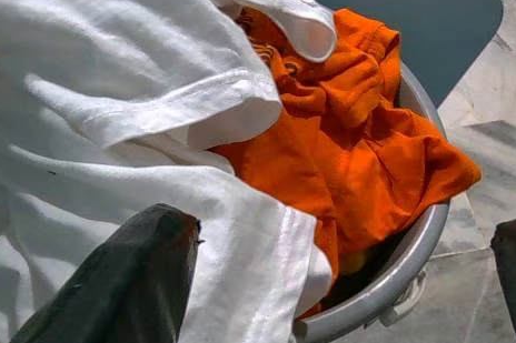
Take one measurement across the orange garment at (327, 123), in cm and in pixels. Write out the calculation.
Real size ~ 17.3 cm
Opposite edges: (250, 9), (399, 231)
Size in pixels = sqrt((399 - 250)**2 + (231 - 9)**2) = 267 px
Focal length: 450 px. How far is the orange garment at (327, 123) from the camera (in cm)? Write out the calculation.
Depth = focal length * real size / size in pixels = 450 * 17.3 / 267 = 29.2 cm
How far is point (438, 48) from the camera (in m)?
0.426
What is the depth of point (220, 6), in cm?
25.9
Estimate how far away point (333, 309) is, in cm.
25.1
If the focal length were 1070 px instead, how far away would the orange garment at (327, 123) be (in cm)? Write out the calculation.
Depth = focal length * real size / size in pixels = 1070 * 17.3 / 267 = 69.3 cm
